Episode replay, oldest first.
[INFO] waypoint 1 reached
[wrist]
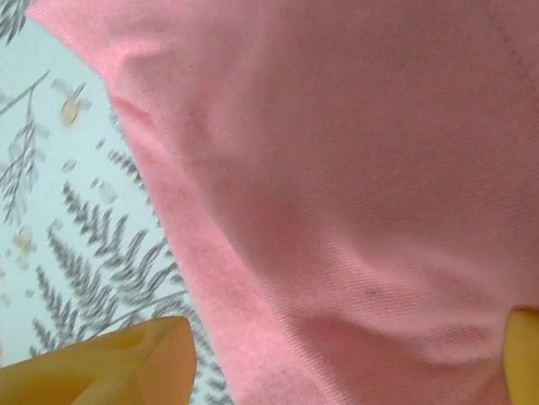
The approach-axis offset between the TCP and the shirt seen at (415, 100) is 2 cm.
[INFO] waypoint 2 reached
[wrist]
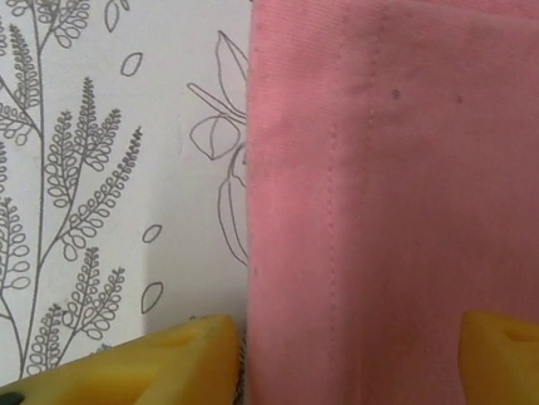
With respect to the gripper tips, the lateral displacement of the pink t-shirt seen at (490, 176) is 3 cm right.
